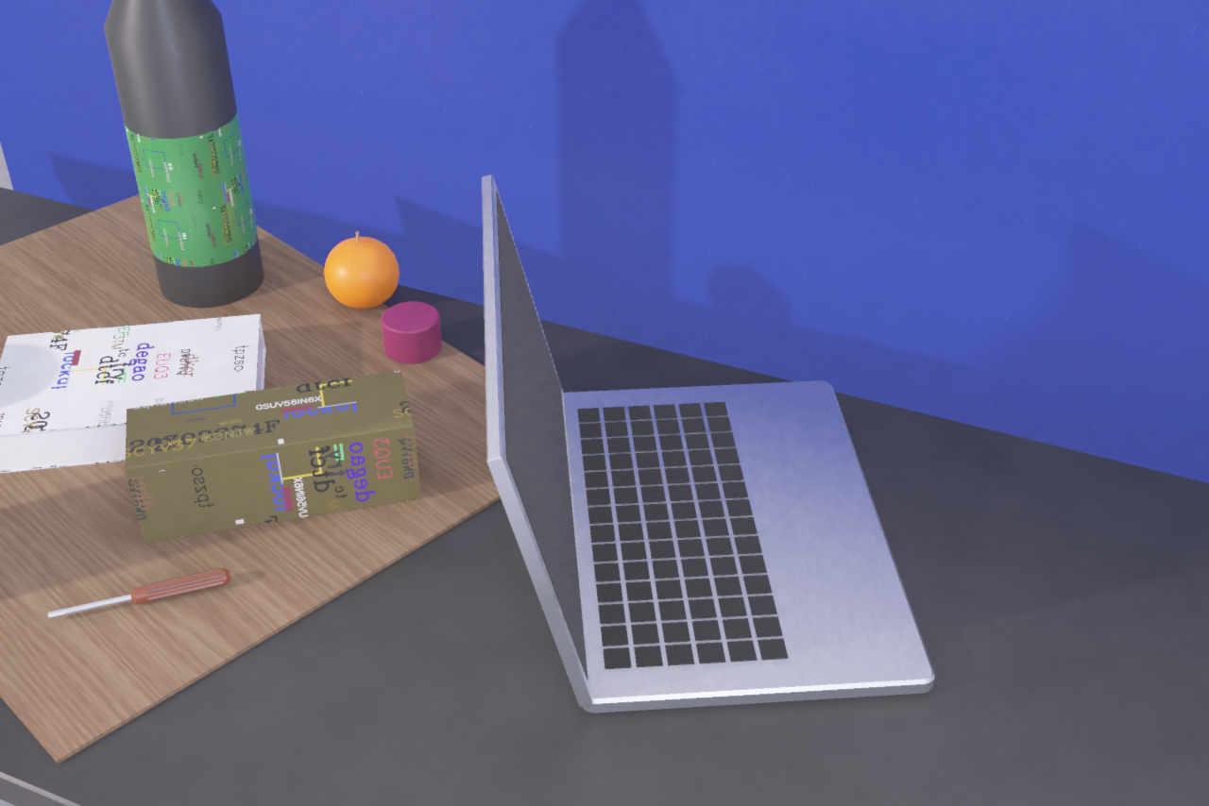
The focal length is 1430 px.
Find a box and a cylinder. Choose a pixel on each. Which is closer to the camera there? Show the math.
Box: pixel (270, 455), depth: about 94.6 cm
Cylinder: pixel (411, 332), depth: about 111.5 cm
Comparison: 94.6 < 111.5
Closer: box
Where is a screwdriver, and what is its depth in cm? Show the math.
Pixel: (160, 591)
Opposite edges: (48, 615), (230, 575)
Apparent size = sqrt((230 - 48)^2 + (615 - 575)^2) = 186 px
Physical size: about 11.3 cm
Distance = focal length * physical size / apparent size = 1430 * 11.3 / 186 = 86.9 cm
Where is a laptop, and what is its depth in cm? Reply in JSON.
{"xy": [689, 528], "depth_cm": 95.9}
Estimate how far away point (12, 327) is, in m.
1.18
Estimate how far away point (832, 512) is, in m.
0.97
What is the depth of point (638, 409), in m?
1.07
